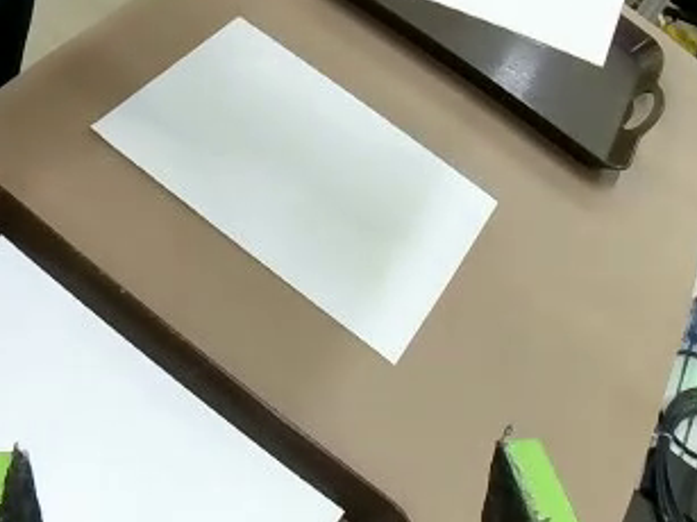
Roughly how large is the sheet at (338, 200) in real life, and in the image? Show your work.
Actual size ~ 29.2 cm
Opposite edges: (168, 70), (446, 282)
Size in the image = sqrt((446 - 168)**2 + (282 - 70)**2) = 350 px
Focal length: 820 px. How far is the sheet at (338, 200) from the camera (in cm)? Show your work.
Depth = focal length * actual size / size in the image = 820 * 29.2 / 350 = 68.4 cm
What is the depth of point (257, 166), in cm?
66.0
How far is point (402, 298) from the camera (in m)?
0.621
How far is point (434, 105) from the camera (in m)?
0.765
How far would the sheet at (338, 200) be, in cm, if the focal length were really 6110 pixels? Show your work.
Depth = focal length * actual size / size in the image = 6110 * 29.2 / 350 = 509.7 cm
